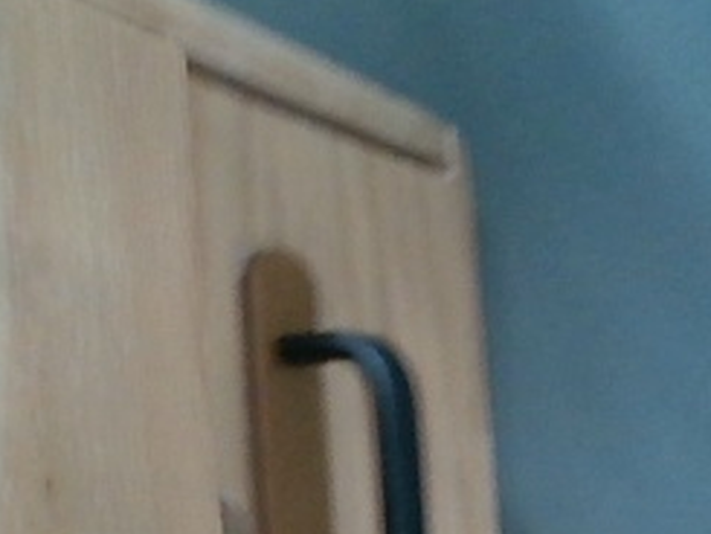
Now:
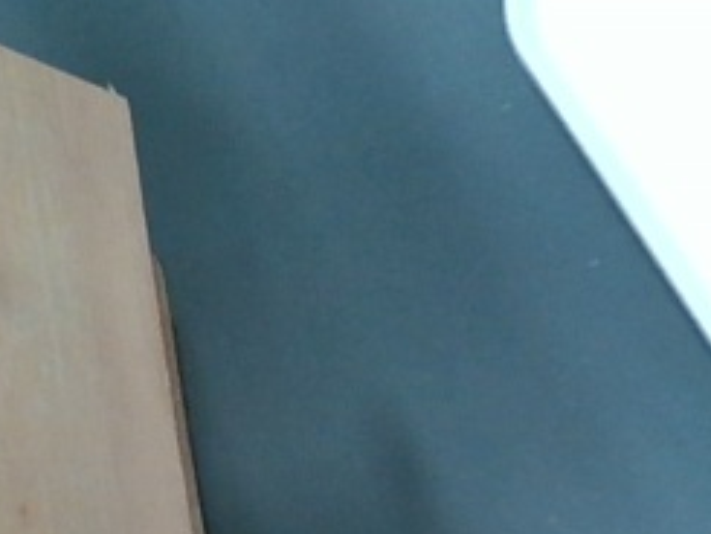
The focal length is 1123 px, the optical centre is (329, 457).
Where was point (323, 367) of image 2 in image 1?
[676, 279]
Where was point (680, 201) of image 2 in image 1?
out of view
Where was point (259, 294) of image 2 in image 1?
[601, 188]
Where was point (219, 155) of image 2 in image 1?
[564, 20]
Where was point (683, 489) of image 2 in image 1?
out of view
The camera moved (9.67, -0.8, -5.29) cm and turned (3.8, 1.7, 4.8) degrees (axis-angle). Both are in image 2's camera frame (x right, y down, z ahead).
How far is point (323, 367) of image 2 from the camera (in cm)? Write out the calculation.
Match in image 1: (676, 279)
Lens distortion: small
Without the rotation = (676, 279) rotated by (-3.8, -1.7, -4.8) degrees = (624, 329)
Shift in x = 624 - 323 = 301 px
Pixels from centre = 624 - 329 = 295 px
Depth = (focal length · move right - pixels from centre · move ahead) / shift = (1123 · 9.67 - 295 · (-5.29)) / 301 = (10859.41 - (-1560.55)) / 301 = 12419.96 / 301 = 41.3 cm
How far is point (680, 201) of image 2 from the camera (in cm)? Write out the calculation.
Match in image 1: out of view, so can't triangulate
Depth ≈ 34.6 cm
